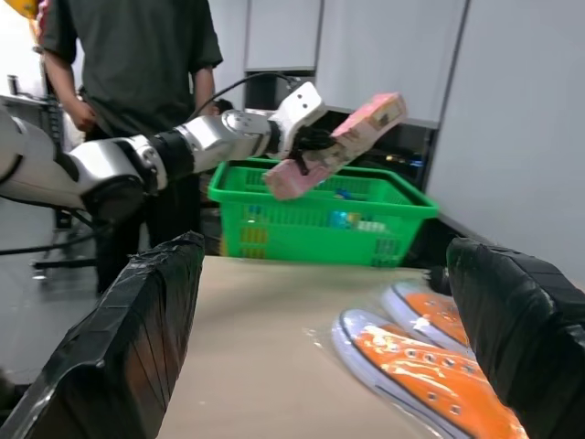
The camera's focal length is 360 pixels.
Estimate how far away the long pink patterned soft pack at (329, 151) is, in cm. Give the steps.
True span ≈ 22.5 cm
Endpoints: (272, 192), (403, 100)
Span in the image = sqrt((403 - 272)^2 + (192 - 100)^2) = 160 px
Depth = focal length * true span / span in the image = 360 * 22.5 / 160 = 50.6 cm
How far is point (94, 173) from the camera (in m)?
0.343
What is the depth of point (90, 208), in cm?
35.0
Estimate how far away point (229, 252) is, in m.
0.650
